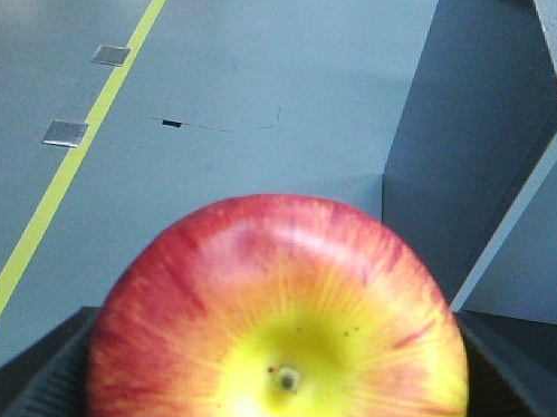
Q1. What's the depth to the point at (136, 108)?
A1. ~6.3 feet.

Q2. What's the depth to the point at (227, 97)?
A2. ~6.6 feet.

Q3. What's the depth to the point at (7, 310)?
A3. ~4.6 feet.

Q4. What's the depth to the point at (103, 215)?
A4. ~5.3 feet.

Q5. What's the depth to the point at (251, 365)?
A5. ~0.3 feet.

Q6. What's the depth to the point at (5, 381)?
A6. ~0.3 feet.

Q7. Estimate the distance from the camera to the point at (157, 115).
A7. ~6.3 feet.

